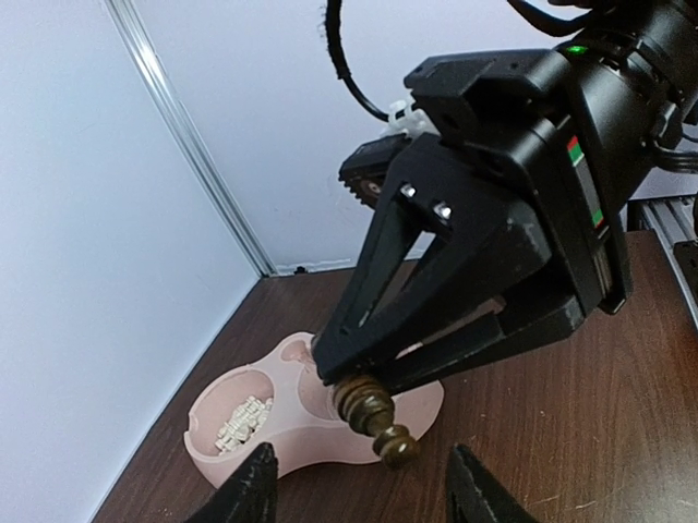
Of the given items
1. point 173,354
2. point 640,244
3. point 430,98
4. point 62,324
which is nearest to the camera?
point 430,98

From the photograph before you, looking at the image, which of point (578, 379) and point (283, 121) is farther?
point (283, 121)

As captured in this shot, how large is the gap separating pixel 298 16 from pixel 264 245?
0.472 metres

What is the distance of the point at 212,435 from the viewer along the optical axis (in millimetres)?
394

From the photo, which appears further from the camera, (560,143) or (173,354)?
(173,354)

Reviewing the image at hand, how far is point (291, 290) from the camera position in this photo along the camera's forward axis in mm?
650

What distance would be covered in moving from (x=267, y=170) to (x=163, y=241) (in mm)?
231

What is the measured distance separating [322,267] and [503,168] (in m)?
0.642

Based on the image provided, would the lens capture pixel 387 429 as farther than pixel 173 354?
No

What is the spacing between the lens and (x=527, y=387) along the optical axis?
313 millimetres

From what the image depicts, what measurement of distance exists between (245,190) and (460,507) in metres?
0.705

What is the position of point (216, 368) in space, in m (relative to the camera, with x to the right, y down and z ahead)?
(-0.228, 0.155, 0.545)

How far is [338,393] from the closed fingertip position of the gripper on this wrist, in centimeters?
2.3

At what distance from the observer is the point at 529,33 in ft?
1.196

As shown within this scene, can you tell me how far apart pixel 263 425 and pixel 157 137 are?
0.555 m

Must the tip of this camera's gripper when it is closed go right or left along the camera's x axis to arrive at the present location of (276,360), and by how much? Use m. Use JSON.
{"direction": "left", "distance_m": 0.098}

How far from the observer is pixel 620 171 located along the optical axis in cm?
8.8

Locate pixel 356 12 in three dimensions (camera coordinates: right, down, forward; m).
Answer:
(-0.004, -0.358, 0.421)

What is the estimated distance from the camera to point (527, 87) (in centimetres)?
6.7

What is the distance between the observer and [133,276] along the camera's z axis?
531mm

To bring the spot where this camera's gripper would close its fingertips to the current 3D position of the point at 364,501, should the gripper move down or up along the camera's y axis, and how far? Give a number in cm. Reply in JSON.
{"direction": "down", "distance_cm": 15.3}

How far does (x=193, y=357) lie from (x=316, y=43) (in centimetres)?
56.6

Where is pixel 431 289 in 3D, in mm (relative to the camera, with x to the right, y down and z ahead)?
(18, 4, 92)

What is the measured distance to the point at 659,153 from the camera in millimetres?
87

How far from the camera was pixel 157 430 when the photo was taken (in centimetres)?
47.1

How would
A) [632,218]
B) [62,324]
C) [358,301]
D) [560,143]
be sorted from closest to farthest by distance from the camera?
[560,143] < [358,301] < [62,324] < [632,218]

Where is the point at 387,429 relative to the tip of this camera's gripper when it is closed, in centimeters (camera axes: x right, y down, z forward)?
(0.7, -1.0, 0.1)
